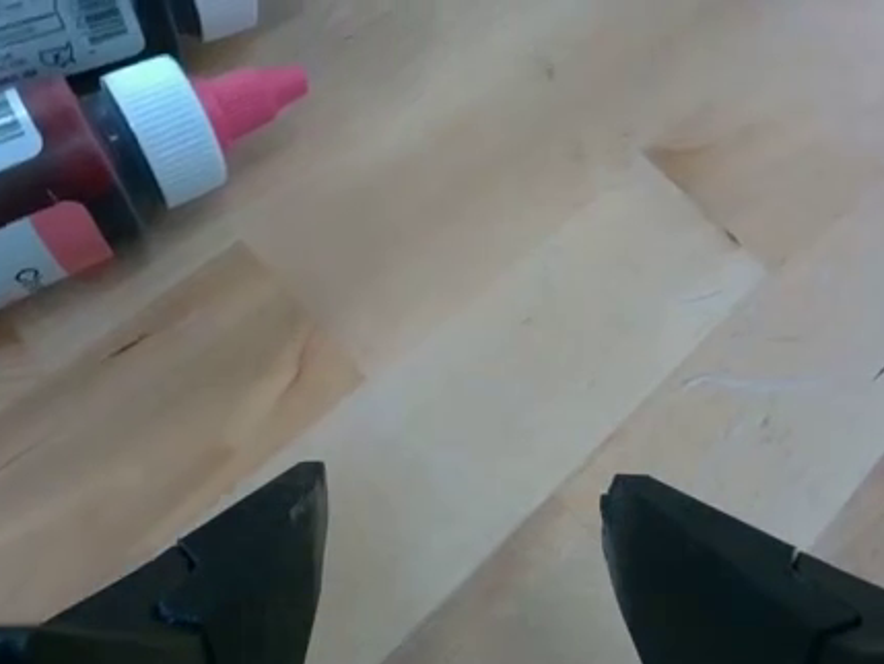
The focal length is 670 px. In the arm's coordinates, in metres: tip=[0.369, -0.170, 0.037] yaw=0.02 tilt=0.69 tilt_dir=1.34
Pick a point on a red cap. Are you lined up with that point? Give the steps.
Red cap: pixel (248, 97)
Where the gripper would land, going straight down: (430, 514)
Error right in the image: about -0.041 m
Error up in the image: about 0.082 m
Image right, in the arm's axes = (cos(yaw), sin(yaw)) = (cos(0.02), sin(0.02)) = (1.000, 0.020)
Image up, in the arm's axes = (-sin(yaw), cos(yaw)) = (-0.020, 1.000)
Move = error right * image right + error up * image up = -0.041 * (1.000, 0.020) + 0.082 * (-0.020, 1.000) = (-0.043, 0.081) m
Goal = tip + move = (0.369, -0.170) + (-0.043, 0.081) = (0.326, -0.089) m
Distance to move = sqrt((-0.043)^2 + 0.081^2) = 0.092 m
Lined up (within 0.02 m)? 0.092 >= 0.02, so no
